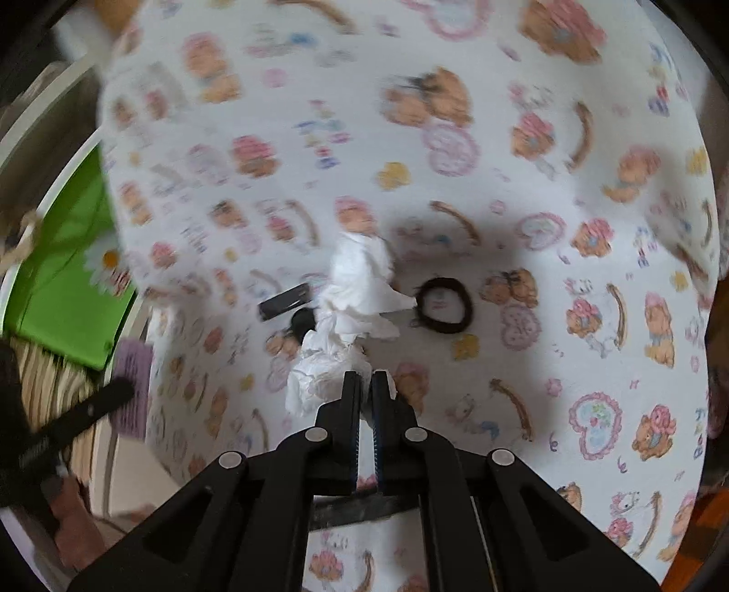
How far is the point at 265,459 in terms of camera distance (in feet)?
0.23

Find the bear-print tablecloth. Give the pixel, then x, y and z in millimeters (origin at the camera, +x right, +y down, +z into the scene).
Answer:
[524,205], at (85, -54, 124)

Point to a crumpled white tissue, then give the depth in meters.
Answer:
[351,310], 0.152 meters

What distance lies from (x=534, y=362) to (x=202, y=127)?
9.09 inches

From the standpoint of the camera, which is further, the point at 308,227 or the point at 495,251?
the point at 308,227

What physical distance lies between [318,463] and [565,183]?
16.4 centimetres

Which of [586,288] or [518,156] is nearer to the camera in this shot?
[518,156]

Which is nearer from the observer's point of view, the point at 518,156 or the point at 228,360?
the point at 518,156

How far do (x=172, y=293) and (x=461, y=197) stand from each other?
1.019 ft

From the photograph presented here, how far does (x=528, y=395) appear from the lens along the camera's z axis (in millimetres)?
123

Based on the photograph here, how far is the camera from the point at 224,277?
0.833 ft

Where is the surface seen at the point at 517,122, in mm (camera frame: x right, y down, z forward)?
(67, -81, 89)

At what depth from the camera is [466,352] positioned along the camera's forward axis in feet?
0.49

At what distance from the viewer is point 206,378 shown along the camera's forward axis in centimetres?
23.5

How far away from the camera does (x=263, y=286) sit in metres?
0.24

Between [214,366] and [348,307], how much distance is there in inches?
6.66

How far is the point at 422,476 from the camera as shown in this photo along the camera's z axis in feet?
0.21

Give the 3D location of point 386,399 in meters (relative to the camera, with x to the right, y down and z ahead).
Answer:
(0.008, 0.034, 0.098)

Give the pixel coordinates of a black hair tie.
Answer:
[445, 306]

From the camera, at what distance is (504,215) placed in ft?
0.43
